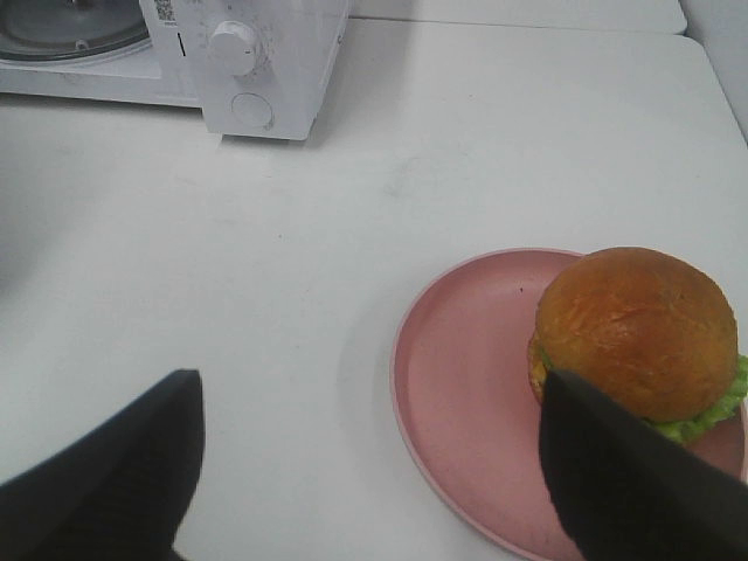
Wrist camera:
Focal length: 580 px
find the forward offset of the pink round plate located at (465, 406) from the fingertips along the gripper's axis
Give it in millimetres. About 211 mm
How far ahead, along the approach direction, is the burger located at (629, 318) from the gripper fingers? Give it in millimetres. About 164 mm
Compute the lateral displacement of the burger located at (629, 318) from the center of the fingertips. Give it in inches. 5.2 in to the right
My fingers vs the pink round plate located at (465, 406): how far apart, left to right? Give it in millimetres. 63 mm to the right
